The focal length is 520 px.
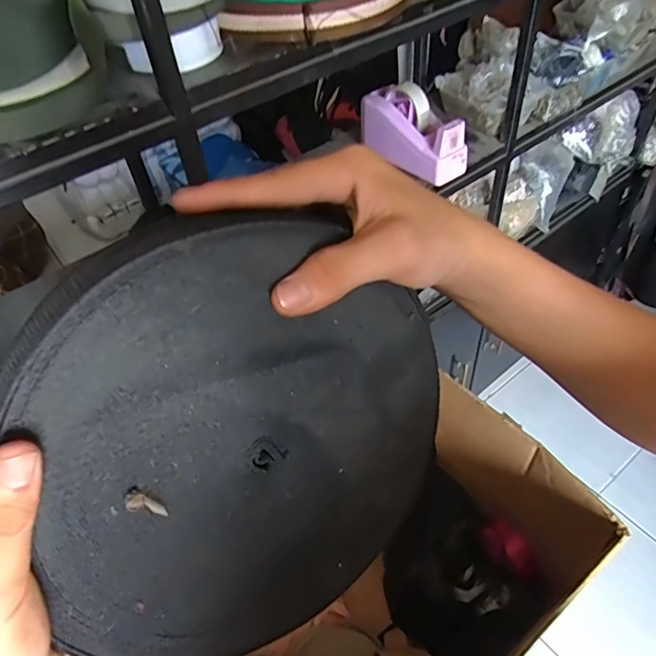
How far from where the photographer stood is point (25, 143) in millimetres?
442

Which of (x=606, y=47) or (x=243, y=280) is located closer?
(x=243, y=280)

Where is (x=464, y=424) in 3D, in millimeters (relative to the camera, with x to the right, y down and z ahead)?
(197, 140, 743)

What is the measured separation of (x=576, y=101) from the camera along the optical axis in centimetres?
96.2

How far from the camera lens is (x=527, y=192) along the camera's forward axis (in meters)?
1.091

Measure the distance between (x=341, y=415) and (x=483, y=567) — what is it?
2.221 ft

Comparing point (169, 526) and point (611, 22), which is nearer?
point (169, 526)

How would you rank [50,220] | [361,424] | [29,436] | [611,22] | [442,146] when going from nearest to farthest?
[29,436], [361,424], [442,146], [611,22], [50,220]

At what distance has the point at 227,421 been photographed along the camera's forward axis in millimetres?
236

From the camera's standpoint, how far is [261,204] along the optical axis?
23.0 cm

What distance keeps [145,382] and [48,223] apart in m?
2.631

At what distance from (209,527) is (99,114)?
0.399 metres

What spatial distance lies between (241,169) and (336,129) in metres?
0.470

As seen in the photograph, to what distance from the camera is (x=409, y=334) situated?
27.9 cm

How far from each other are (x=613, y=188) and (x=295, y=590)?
1.442 metres

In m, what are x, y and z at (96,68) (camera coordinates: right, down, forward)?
(-0.187, -0.210, 0.417)

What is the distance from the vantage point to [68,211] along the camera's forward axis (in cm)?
253.5

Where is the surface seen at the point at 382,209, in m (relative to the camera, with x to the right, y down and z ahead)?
(0.025, -0.054, 0.236)

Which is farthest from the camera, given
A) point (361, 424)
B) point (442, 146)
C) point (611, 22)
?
point (611, 22)

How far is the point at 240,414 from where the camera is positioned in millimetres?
239

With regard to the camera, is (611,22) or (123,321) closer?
(123,321)

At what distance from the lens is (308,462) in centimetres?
26.7

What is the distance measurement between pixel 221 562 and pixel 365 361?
12.4cm
